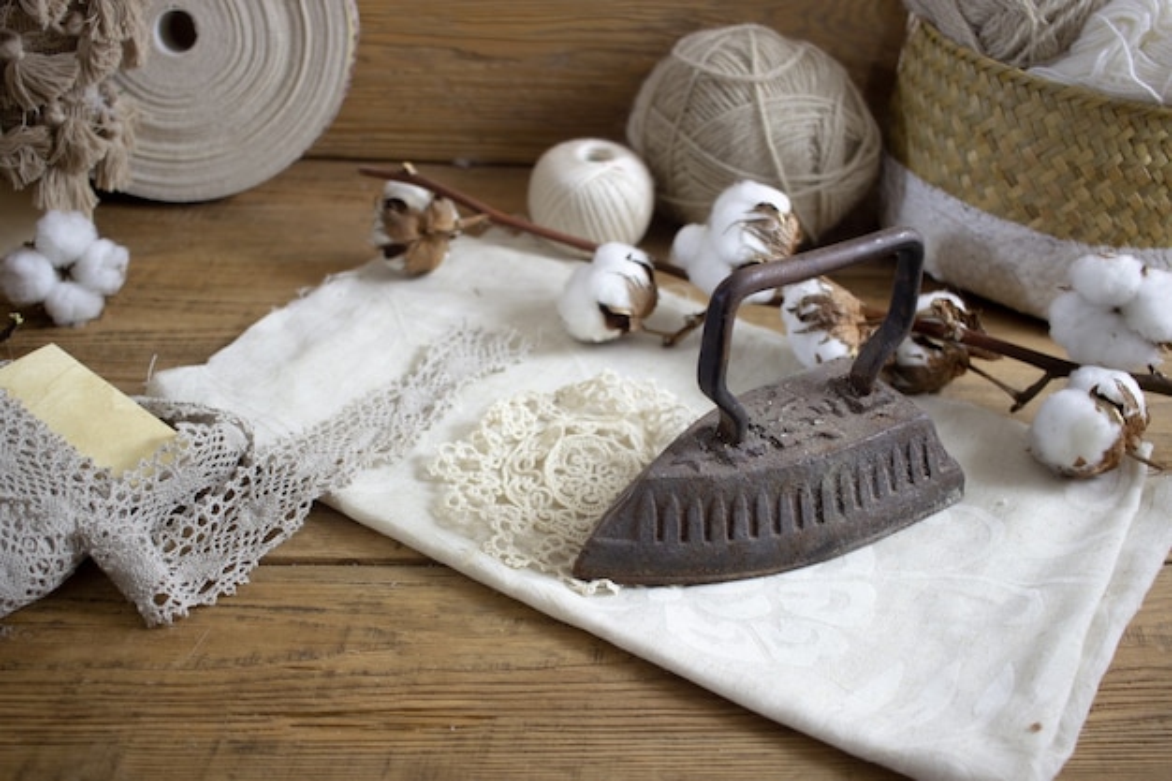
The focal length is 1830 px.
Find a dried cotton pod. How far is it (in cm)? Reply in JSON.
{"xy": [738, 236], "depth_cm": 88.8}
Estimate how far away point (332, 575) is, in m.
0.796
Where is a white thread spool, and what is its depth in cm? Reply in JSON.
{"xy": [592, 191], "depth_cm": 97.8}
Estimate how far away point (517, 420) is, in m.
0.860
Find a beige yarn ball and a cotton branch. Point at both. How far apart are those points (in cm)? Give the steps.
Beige yarn ball: pixel (755, 126), depth ≈ 97.5 cm
Cotton branch: pixel (493, 212), depth ≈ 96.9 cm
Gap across the image ≈ 14.7 cm
Depth gap = 97.5 − 96.9 = 0.6 cm
Distance = √(gap across the image² + depth gap²) = √(14.7² + 0.6²) = 14.7 cm
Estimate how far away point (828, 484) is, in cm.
79.0
